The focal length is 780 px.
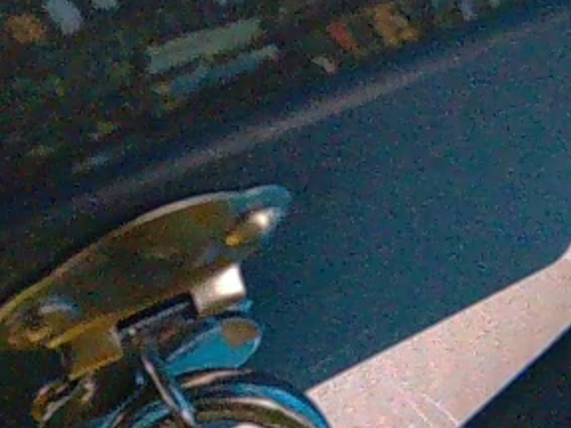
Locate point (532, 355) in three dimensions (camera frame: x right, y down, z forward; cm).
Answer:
(25.0, 14.5, 82.1)

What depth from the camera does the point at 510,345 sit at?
74.9 centimetres

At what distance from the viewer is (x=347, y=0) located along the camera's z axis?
64 millimetres

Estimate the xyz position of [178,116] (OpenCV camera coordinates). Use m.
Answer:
(-0.008, -0.007, 0.058)

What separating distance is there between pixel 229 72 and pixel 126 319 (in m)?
0.025

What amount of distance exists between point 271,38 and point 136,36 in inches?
0.42

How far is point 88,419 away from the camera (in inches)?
3.07

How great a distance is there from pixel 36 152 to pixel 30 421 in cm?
3.4

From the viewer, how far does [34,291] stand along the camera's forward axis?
0.060 metres

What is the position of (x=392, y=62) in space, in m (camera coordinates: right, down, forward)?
(0.008, -0.012, 0.064)

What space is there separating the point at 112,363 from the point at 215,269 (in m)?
0.013

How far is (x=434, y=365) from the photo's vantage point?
2.112 feet

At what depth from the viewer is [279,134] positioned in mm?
61

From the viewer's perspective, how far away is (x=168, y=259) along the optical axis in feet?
0.216

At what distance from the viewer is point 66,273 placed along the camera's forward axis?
0.060m

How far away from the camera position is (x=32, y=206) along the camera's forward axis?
0.054m

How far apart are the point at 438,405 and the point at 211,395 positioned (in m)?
0.678
